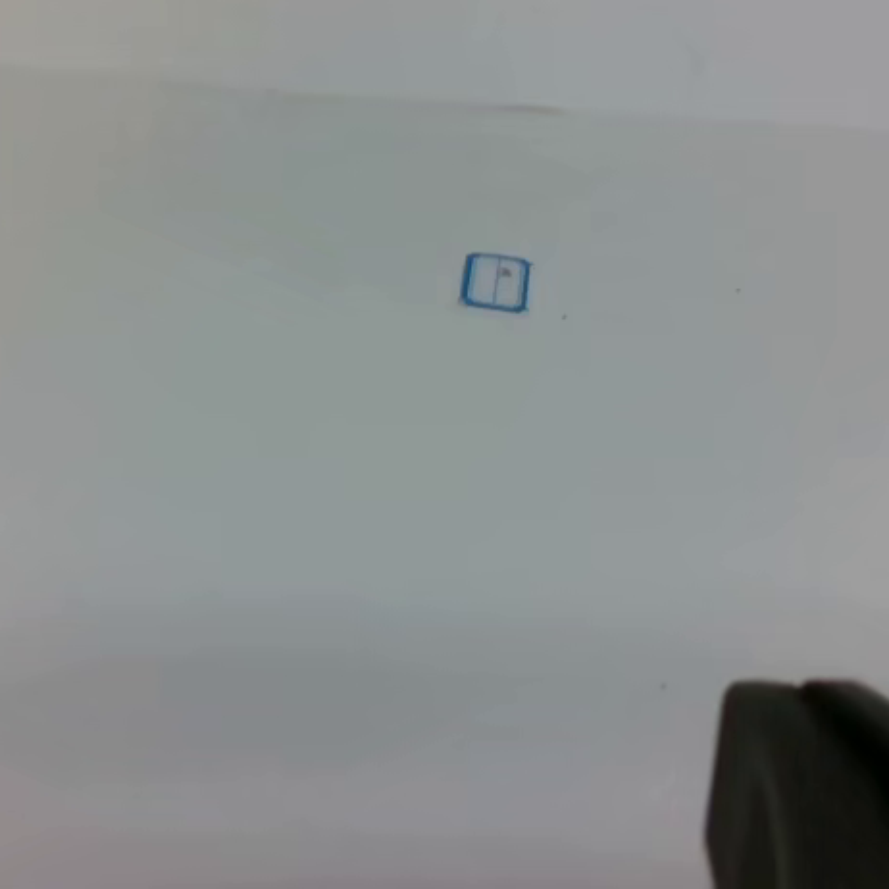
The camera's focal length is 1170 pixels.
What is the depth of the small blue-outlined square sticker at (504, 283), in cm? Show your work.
Actual span ≈ 2.8 cm
Endpoints: (462, 278), (529, 286)
Span in the image = √((529 − 462)² + (286 − 278)²) = 67 px
Distance = focal length × actual span ÷ span in the image = 1170 × 2.8 ÷ 67 = 48.9 cm
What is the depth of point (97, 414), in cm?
39.1
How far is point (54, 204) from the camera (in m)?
0.483
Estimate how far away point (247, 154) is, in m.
0.535
